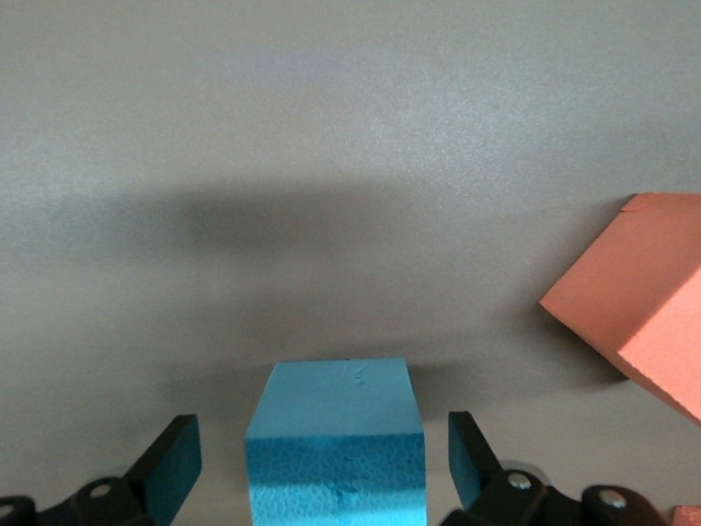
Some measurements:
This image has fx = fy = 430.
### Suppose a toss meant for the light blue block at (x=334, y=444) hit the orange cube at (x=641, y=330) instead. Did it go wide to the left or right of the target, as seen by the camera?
right

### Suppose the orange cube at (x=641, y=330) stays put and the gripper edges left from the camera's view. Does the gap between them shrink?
no

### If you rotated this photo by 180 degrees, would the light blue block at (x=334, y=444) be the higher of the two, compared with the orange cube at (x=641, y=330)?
yes

